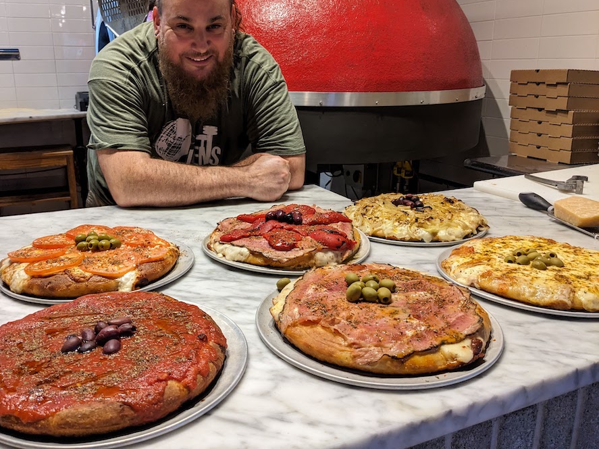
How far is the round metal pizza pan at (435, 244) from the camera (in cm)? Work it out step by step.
Opposite edges: (370, 241), (487, 232)
Physical span ≈ 33.4 cm
Apparent span = √((487 − 370)² + (241 − 232)²) = 117 px
Focal length ≈ 520 px
Distance = focal length × physical span ÷ apparent span = 520 × 33.4 ÷ 117 = 148.4 cm
